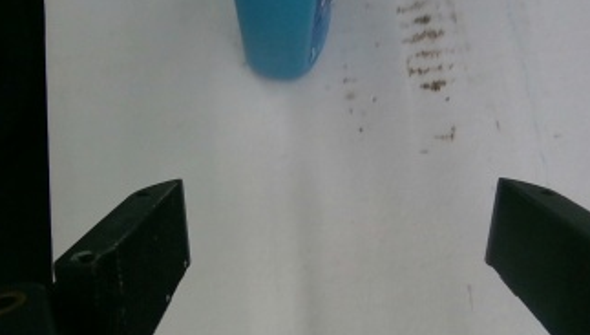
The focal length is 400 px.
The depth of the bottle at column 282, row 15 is 18.3 centimeters.
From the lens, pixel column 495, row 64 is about 25.5 centimeters away.
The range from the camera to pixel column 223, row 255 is 22.9 centimeters.
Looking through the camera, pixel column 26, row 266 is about 31.7 centimeters away.
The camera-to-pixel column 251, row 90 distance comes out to 24.7 centimeters.
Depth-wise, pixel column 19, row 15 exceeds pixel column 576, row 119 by 4.1 centimeters.
